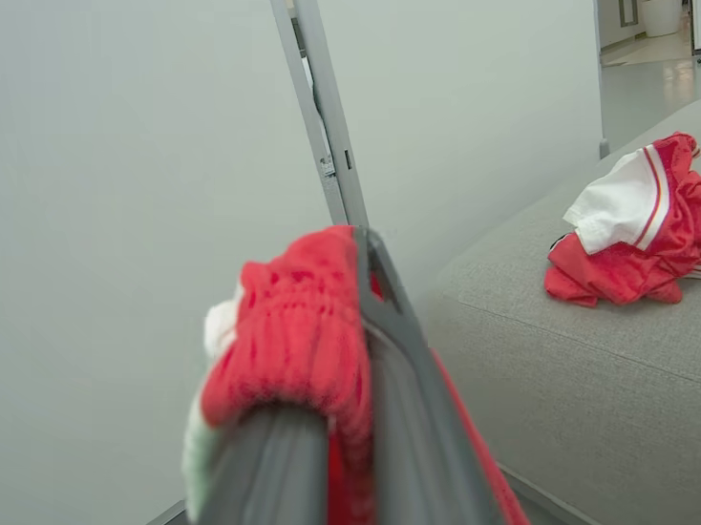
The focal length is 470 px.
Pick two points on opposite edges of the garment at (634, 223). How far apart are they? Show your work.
True span ≈ 16.0 cm
Edge pixels: (611, 170), (669, 302)
Span in pixels = √((669 − 611)² + (302 − 170)²) = 144 px
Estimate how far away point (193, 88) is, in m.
0.683
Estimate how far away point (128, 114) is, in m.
0.635
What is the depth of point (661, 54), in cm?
359.9
